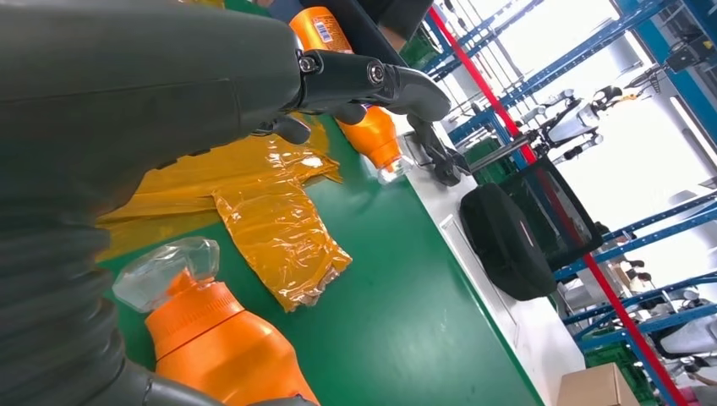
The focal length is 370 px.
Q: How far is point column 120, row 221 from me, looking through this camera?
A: 23.9 cm
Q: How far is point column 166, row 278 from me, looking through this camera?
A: 20.0 cm
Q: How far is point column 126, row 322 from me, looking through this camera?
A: 21.0 cm
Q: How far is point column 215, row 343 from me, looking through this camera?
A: 19.3 cm
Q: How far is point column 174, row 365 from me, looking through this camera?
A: 18.7 cm
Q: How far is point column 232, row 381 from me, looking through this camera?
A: 18.7 cm
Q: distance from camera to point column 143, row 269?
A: 19.5 cm
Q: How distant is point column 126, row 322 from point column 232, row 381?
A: 7.7 cm
